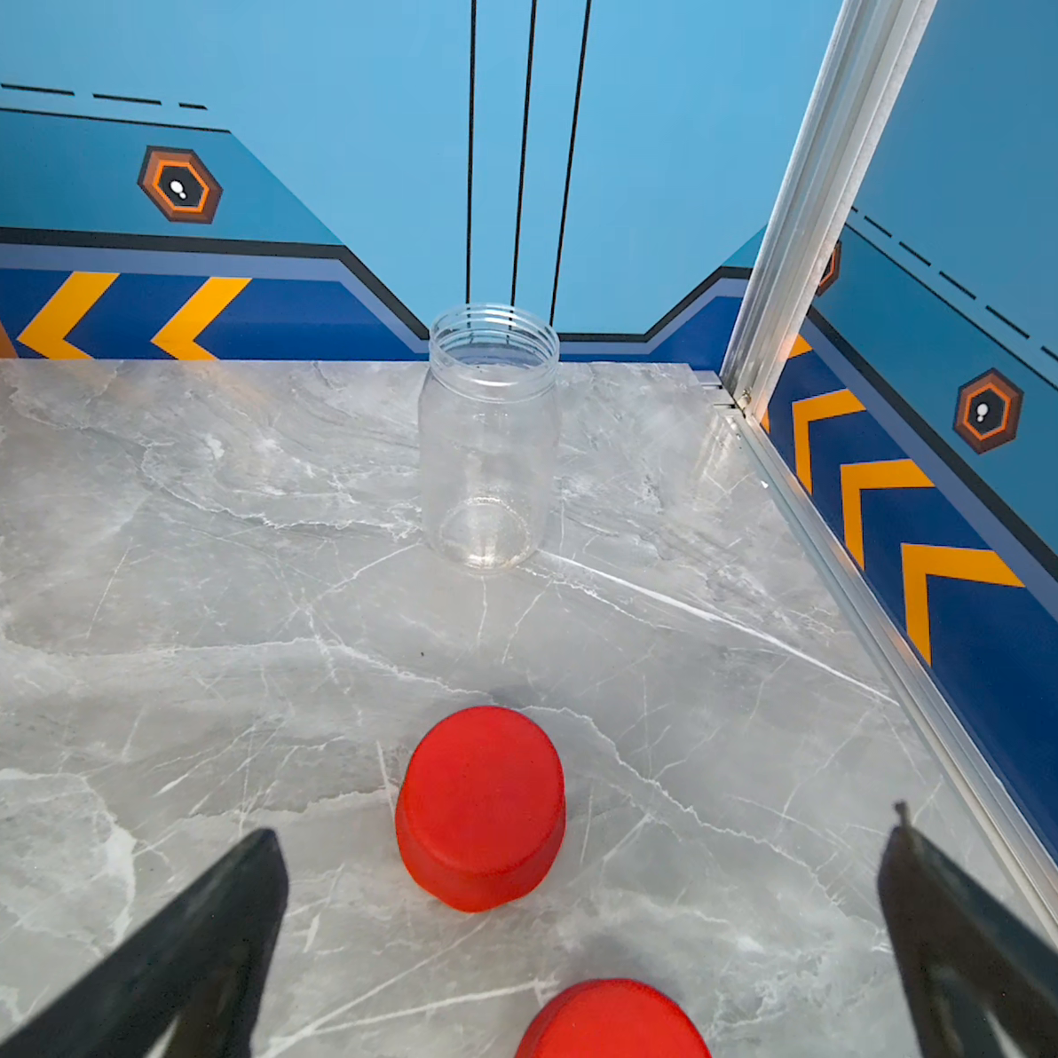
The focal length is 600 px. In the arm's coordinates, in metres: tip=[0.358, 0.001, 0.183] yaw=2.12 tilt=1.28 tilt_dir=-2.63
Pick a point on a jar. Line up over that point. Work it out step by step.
Jar: pixel (485, 405)
Where the gripper would land: (519, 1047)
Offset right in the image ≈ -0.041 m
Offset up in the image ≈ 0.203 m
Image right, in the arm's axes = (cos(yaw), sin(yaw)) = (cos(2.12), sin(2.12)) = (-0.522, 0.853)
Image up, in the arm's axes = (-sin(yaw), cos(yaw)) = (-0.853, -0.522)
Move = offset right × image right + offset up × image up = -0.041 × (-0.522, 0.853) + 0.203 × (-0.853, -0.522) = (-0.152, -0.141) m
Target = tip + move = (0.358, 0.001) + (-0.152, -0.141) = (0.206, -0.140) m
Distance to move = √((-0.152)² + (-0.141)²) = 0.207 m
Already lined up (within 0.02 m)? 0.207 ≥ 0.02, so no
